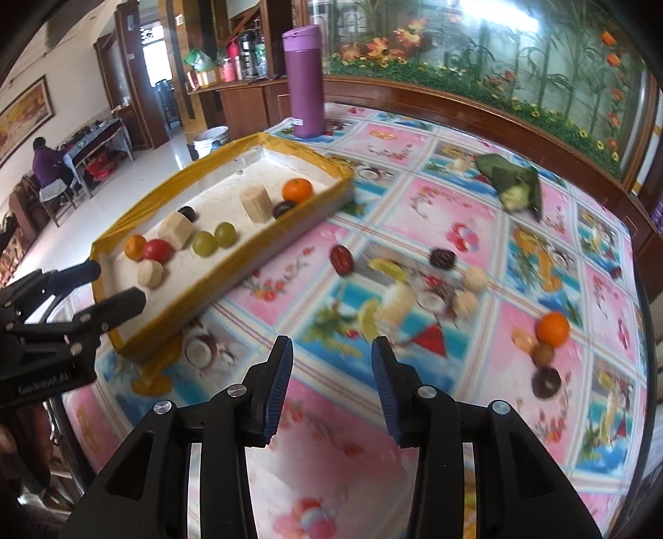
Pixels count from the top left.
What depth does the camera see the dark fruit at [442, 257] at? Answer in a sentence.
It's 21.3 cm away.

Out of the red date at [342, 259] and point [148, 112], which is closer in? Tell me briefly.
The red date at [342, 259].

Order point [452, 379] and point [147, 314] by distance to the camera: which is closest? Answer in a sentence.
It's point [452, 379].

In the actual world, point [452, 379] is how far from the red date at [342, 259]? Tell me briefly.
Straight line: 13.3 cm.

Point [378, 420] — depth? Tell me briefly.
15.0 cm or so.

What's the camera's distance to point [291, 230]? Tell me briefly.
Somewhere near 23.2 cm.

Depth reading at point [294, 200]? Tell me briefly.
26.4 cm.

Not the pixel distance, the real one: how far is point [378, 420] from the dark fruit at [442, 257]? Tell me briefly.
About 14.7 cm, straight-line.

